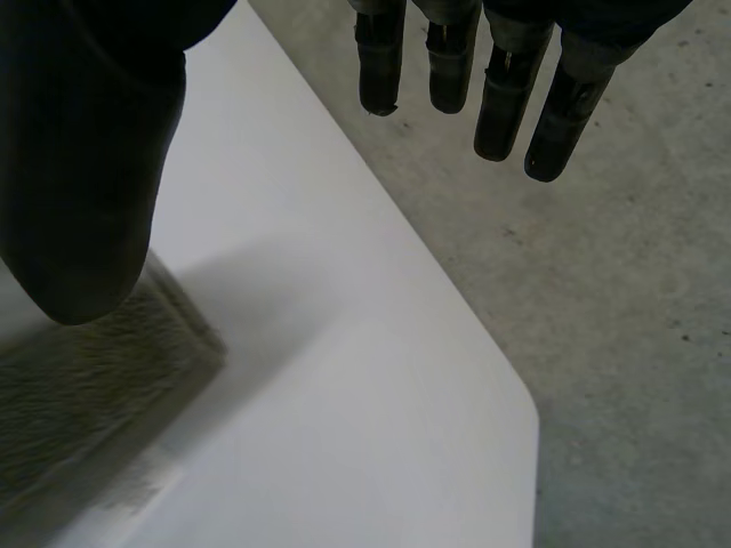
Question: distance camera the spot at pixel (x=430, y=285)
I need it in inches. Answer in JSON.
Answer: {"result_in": 23.2}

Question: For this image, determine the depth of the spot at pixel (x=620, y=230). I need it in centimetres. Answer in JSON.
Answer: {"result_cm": 55.4}

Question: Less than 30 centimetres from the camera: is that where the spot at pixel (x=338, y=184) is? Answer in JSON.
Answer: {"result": false}

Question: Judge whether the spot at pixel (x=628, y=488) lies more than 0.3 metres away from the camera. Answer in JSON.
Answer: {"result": true}

